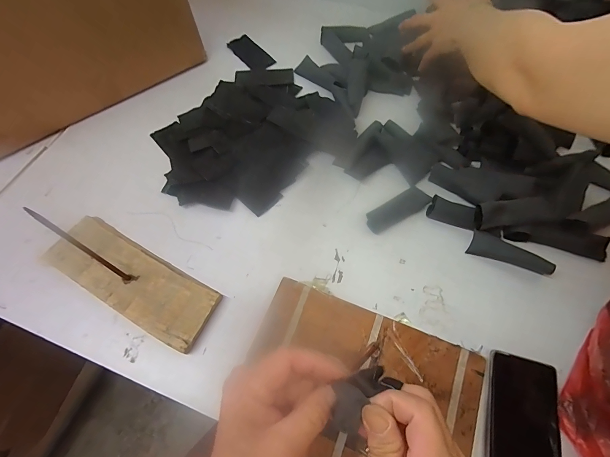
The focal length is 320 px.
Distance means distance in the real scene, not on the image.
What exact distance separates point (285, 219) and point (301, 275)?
95 millimetres

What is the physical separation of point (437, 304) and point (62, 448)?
123.7 cm

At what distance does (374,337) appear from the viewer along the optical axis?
1.336ft

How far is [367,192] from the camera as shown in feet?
1.704

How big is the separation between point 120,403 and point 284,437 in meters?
1.164

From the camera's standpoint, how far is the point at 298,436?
193 mm

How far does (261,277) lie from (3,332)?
0.682 m

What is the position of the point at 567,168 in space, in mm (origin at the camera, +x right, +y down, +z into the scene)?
(397, -91, 488)

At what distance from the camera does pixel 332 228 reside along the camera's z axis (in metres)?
0.492

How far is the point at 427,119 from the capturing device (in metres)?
0.568

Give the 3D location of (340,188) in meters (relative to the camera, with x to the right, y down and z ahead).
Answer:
(0.058, -0.064, 0.521)

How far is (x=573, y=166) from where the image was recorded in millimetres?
490

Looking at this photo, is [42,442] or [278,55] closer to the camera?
[278,55]

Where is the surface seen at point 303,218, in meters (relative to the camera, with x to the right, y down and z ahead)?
(-0.002, -0.016, 0.499)

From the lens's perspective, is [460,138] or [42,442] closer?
[460,138]

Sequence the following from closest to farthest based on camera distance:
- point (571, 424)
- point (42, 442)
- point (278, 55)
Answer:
point (571, 424) < point (278, 55) < point (42, 442)

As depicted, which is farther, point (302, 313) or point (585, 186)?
point (585, 186)

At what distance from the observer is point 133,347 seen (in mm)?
422

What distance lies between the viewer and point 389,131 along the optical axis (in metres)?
0.545

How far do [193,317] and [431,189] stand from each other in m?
0.399

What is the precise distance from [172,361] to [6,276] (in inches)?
11.73

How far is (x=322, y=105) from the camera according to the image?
0.599m

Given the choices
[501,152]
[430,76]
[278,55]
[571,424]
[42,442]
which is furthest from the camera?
[42,442]
